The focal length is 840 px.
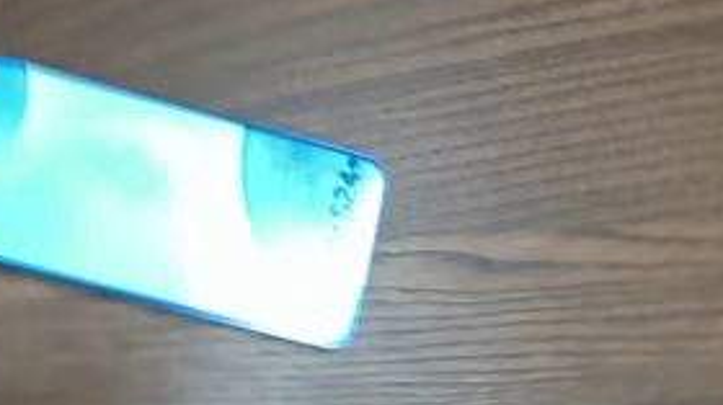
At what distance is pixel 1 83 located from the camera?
0.300 metres

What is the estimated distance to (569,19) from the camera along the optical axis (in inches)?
14.70

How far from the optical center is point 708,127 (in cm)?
37.5

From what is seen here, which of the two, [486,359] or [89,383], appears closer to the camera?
[89,383]

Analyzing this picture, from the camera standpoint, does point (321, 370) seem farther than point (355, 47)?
No

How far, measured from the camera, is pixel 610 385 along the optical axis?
1.100 feet

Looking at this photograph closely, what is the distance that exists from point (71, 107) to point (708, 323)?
10.56 inches

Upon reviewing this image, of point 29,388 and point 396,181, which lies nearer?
point 29,388

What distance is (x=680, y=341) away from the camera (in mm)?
347

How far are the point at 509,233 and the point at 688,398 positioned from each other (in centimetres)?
9.7

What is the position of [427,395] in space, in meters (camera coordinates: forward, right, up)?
(0.318, 0.025, -0.073)

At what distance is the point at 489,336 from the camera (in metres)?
0.329

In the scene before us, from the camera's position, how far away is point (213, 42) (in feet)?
1.094

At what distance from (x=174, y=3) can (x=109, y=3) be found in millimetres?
25

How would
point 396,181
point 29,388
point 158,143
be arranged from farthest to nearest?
point 396,181
point 158,143
point 29,388

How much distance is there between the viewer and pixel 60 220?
295 mm

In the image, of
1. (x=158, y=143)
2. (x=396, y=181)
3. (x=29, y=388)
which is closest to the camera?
(x=29, y=388)

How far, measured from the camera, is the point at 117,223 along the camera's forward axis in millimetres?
299

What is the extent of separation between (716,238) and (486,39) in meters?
0.130

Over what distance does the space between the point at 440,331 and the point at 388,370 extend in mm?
25

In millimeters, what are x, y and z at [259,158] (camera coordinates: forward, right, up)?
(316, -39, 17)

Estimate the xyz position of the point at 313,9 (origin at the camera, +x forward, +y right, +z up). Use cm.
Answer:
(34.7, -2.0, 8.0)
